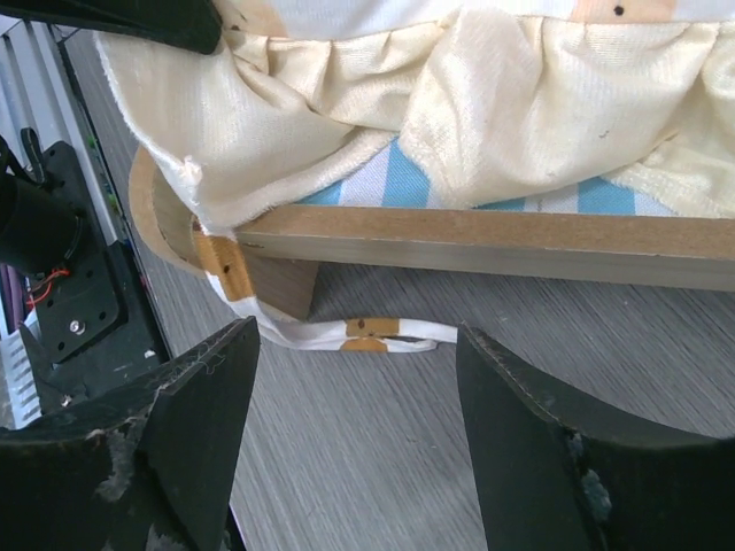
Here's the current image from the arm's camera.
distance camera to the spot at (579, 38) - 0.162 m
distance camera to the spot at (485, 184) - 0.178 m
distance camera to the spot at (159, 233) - 0.195 m
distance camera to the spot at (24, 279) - 0.408 m
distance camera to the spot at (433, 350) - 0.284 m
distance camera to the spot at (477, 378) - 0.121 m
